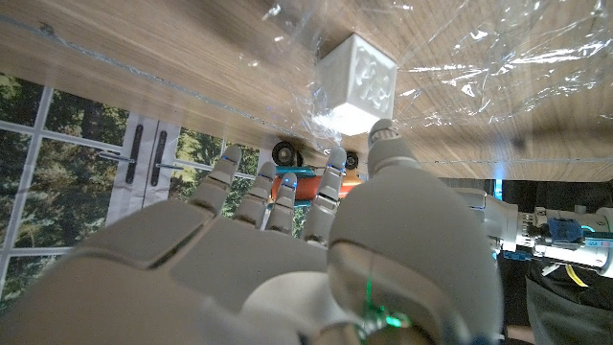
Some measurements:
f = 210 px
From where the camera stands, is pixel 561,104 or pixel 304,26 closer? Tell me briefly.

It's pixel 304,26.

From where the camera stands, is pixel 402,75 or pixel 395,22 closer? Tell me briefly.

It's pixel 395,22.

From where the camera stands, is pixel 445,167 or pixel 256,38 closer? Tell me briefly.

It's pixel 256,38.

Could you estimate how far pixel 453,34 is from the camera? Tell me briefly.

About 15.1 centimeters from the camera.

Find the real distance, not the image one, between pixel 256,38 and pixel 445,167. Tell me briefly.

52.8 centimeters or so.

